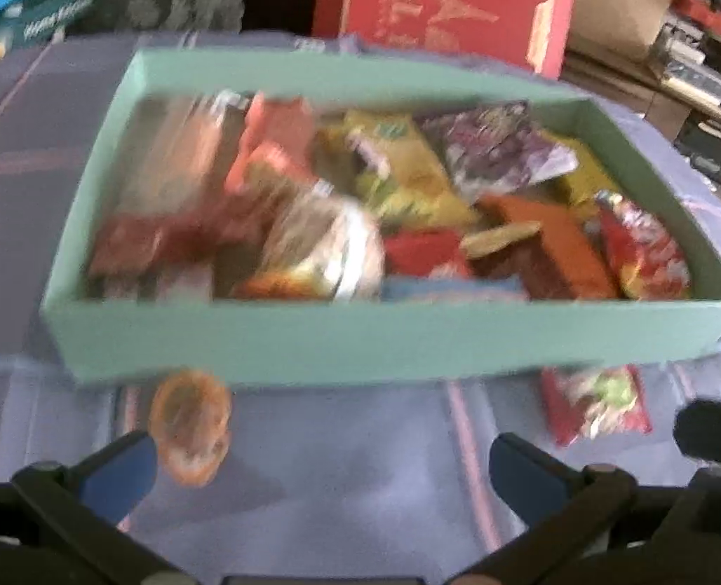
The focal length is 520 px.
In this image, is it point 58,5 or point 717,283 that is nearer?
point 717,283

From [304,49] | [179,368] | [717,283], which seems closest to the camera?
[179,368]

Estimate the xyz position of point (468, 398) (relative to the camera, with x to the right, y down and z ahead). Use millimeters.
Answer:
(53, 51, 247)

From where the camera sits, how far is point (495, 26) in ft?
1.993

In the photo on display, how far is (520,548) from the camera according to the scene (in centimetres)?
6.9

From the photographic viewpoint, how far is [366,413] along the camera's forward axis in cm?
23.1

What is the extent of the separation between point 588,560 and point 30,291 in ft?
0.892

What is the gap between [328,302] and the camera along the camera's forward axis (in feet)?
0.698

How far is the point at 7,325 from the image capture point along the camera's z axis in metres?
0.219

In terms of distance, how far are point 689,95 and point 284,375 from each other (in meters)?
0.827

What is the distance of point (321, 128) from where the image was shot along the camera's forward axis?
342 mm

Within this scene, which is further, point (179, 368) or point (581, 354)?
point (581, 354)

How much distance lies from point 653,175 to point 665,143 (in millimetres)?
295

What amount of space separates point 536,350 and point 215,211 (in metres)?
0.167

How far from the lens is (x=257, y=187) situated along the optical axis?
0.237 m

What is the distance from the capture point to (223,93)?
0.332 meters

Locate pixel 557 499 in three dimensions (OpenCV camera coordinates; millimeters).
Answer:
(42, 43, 99)
